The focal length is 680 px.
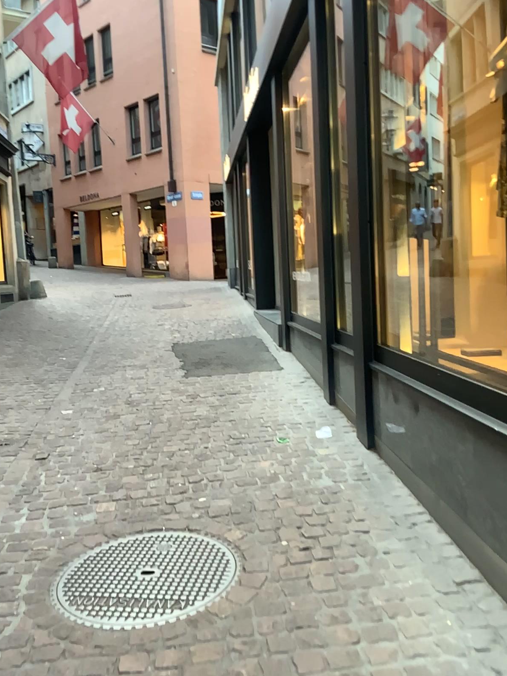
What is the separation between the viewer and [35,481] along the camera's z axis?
3.65 meters

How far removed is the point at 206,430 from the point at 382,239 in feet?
5.48

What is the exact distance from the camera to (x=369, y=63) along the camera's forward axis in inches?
144

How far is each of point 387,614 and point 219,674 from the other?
0.60m

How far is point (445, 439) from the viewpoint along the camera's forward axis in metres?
2.76

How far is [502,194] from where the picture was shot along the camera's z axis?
9.68 ft

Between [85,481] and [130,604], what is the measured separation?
4.31 feet

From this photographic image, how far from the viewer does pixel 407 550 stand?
266 centimetres

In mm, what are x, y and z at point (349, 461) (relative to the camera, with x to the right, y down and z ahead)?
(524, 671, 3708)

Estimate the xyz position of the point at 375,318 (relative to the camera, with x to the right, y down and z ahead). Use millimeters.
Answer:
(679, -109, 3780)

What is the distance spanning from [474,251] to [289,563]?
212cm

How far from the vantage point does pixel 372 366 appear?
12.3 ft

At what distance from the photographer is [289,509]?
3110mm

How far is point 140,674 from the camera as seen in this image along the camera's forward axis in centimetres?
202

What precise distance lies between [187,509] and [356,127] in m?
2.22

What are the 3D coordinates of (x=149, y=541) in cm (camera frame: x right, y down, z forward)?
(-44, 86, 289)

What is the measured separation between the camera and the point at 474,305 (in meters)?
3.86
